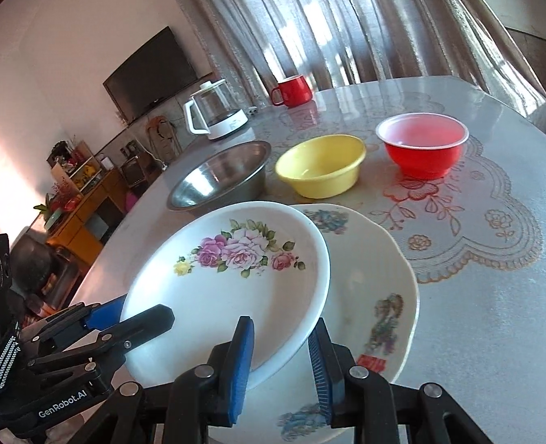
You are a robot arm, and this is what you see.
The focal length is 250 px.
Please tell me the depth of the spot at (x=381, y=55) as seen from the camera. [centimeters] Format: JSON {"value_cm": 134.0}
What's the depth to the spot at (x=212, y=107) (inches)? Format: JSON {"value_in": 27.0}
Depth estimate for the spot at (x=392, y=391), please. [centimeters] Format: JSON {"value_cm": 6.4}
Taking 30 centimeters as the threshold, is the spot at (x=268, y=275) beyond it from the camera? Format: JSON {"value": false}
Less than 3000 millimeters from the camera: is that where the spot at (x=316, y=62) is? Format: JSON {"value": true}
